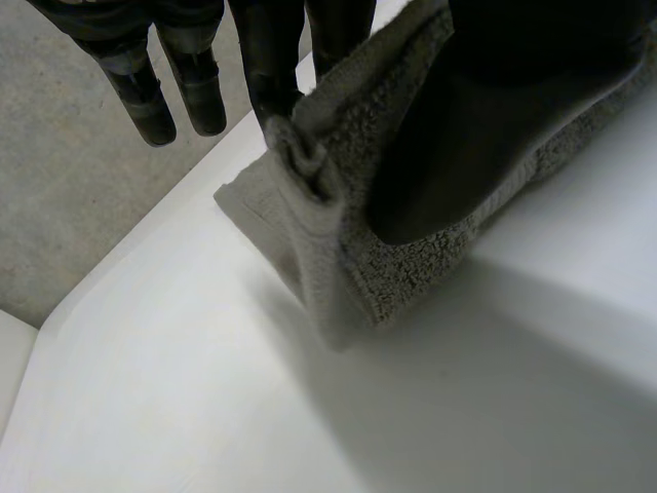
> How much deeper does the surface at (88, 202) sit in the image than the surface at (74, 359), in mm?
It's 172 mm farther away.
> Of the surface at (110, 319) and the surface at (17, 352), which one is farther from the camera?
That's the surface at (17, 352).
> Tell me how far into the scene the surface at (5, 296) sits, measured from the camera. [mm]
584 mm from the camera.
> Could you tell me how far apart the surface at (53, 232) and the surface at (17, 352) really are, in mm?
They're about 174 mm apart.
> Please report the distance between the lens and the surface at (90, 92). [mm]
Roughly 563 mm from the viewpoint.
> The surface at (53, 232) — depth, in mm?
Depth: 590 mm.
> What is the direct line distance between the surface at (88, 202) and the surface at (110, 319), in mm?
roughly 249 mm
